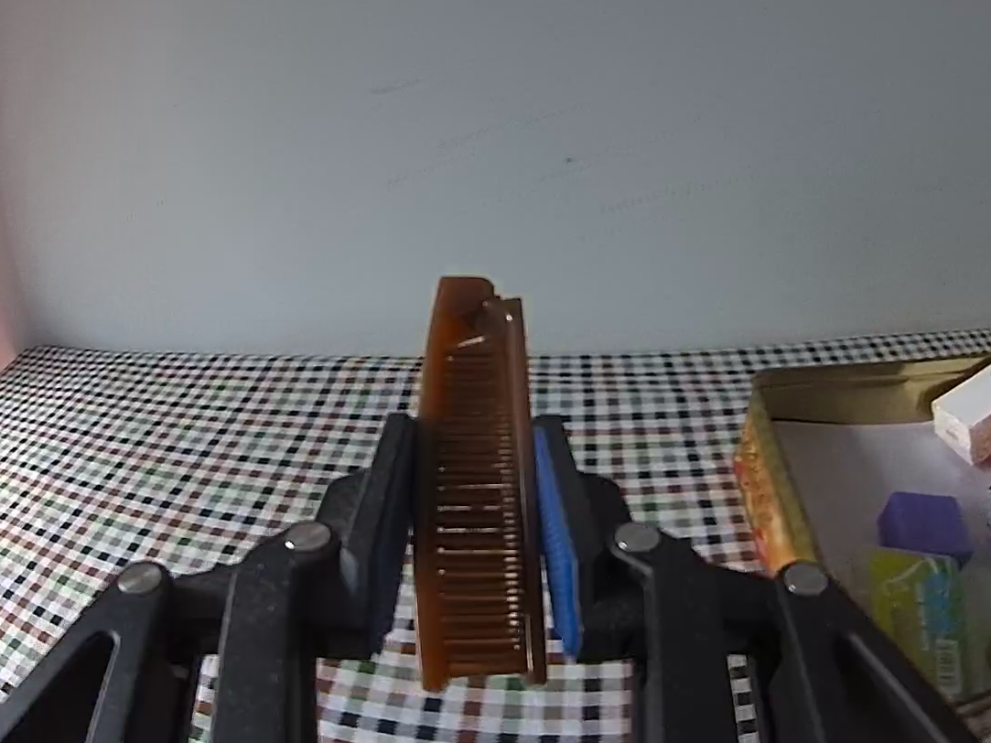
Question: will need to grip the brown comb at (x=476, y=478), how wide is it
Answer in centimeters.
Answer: about 2.2 cm

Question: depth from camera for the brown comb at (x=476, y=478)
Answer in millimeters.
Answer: about 105 mm

